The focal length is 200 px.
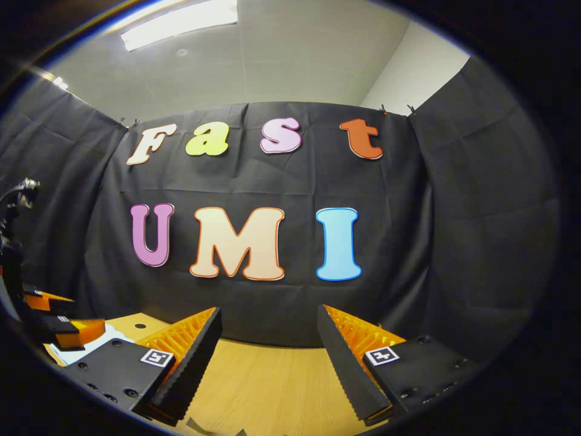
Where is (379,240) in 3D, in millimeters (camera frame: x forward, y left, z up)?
(717, -360, -97)

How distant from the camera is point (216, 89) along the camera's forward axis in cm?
190.1

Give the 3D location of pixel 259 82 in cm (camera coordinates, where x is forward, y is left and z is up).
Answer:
(185.8, 32.4, 195.0)

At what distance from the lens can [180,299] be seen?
632mm

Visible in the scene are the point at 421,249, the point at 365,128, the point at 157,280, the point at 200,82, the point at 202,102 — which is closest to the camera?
the point at 157,280

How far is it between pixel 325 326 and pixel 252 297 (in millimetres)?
590

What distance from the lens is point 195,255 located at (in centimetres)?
67.2

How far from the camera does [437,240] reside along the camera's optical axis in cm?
71.7

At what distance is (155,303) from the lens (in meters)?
0.632

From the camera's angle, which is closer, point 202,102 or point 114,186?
point 114,186

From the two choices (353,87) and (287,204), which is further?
(353,87)

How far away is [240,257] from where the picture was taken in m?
0.677

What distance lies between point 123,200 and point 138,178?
0.156m

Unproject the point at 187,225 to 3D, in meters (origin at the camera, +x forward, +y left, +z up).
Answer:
(0.701, 0.413, -0.033)

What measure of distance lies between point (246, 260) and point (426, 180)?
0.965 metres

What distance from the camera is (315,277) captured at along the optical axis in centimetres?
66.9

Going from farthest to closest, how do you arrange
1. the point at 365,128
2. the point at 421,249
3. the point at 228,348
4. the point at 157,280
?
the point at 365,128
the point at 421,249
the point at 157,280
the point at 228,348

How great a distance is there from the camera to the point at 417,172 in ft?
2.648

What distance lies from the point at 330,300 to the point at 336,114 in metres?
1.016

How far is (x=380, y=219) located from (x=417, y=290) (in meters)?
0.442

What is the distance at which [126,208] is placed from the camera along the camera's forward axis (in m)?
0.720

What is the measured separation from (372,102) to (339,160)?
71.31 inches
